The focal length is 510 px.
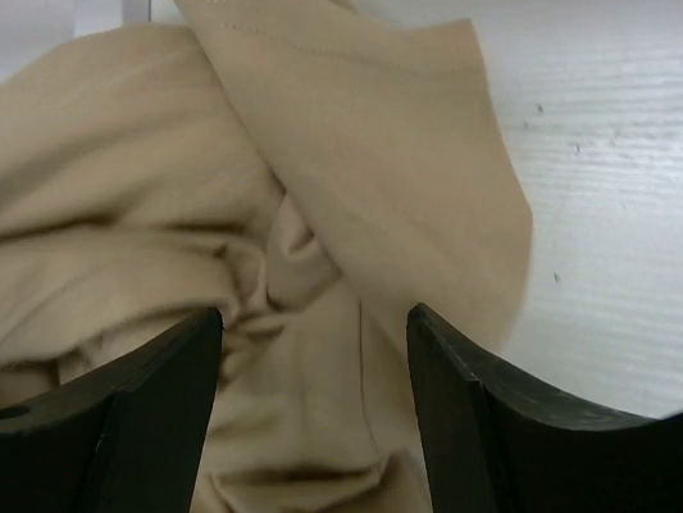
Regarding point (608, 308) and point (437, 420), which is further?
point (608, 308)

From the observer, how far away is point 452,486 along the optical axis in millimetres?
97

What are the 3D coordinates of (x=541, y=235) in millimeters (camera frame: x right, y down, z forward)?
(69, -7, 177)

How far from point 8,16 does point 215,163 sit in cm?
22.5

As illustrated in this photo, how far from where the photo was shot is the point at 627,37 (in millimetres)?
167

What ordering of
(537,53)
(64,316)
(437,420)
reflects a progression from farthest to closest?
(537,53), (64,316), (437,420)

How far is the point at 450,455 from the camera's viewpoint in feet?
0.324

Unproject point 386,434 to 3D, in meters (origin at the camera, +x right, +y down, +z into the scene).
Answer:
(0.015, 0.059, 0.170)

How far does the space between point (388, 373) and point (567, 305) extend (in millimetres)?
65

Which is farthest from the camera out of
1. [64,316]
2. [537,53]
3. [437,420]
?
[537,53]

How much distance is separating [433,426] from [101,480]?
6.9 centimetres

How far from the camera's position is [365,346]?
0.544 feet

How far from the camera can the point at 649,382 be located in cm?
16.4

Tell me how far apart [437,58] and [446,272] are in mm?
77

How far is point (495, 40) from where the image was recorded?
18.3 centimetres

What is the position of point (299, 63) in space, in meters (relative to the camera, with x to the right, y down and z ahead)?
(-0.014, -0.062, 0.163)

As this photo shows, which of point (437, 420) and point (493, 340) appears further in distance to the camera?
point (493, 340)

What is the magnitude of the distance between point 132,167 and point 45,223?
33 millimetres

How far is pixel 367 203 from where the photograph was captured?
0.159 meters

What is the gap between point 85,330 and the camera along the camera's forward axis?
0.507ft

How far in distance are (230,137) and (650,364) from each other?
0.511 feet

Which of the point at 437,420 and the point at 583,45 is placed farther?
the point at 583,45

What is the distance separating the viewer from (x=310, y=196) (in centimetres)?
15.9
